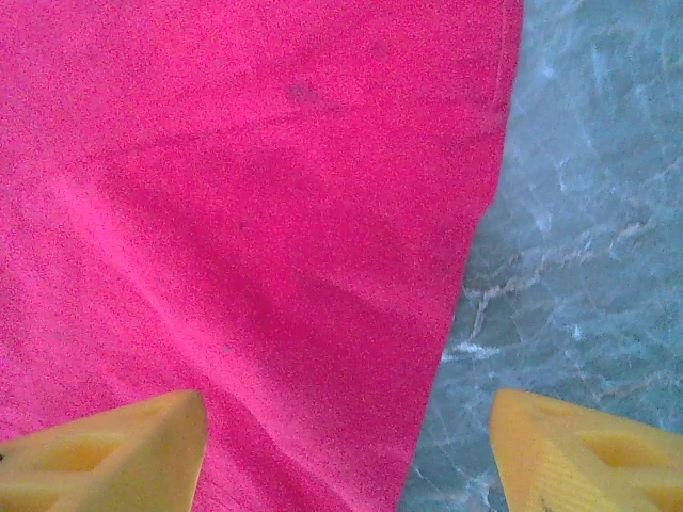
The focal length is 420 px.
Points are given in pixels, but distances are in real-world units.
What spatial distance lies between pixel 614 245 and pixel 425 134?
65 millimetres

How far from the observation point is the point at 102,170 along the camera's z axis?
0.15m

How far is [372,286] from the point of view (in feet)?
0.45

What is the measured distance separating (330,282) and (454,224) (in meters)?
0.04

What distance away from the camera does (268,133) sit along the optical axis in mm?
134

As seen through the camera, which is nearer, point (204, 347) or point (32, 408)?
point (204, 347)

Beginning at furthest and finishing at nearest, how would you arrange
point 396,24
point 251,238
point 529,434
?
point 251,238 → point 396,24 → point 529,434

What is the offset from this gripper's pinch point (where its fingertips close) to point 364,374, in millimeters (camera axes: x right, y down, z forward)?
(6, 7, 50)

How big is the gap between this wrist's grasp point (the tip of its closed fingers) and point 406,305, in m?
0.05

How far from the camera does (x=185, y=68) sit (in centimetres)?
13.3

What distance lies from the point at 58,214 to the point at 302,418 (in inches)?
4.66

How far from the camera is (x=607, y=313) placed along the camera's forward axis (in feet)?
0.41

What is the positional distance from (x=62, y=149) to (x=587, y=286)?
18.3cm

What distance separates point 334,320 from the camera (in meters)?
0.14

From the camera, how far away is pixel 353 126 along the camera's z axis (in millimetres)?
129

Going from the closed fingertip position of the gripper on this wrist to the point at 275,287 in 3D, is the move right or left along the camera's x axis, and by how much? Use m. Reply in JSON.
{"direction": "left", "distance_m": 0.024}

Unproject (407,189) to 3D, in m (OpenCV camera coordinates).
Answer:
(0.019, -0.019, 0.127)

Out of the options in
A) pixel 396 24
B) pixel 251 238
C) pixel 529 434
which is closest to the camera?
pixel 529 434

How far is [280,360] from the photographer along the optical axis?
0.480 feet

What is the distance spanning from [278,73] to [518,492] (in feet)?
0.41

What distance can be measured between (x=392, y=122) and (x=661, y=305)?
0.10 m

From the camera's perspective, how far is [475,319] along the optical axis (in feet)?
0.44

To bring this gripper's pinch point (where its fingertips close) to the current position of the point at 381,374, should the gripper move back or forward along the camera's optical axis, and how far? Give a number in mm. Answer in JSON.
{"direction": "forward", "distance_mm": 49}

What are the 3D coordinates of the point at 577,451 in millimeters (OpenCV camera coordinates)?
(36, 31, 65)

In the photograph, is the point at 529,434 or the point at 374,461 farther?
the point at 374,461

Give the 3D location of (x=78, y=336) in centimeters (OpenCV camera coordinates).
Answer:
(-10.6, 3.3, 16.4)

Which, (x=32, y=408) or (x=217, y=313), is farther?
(x=32, y=408)
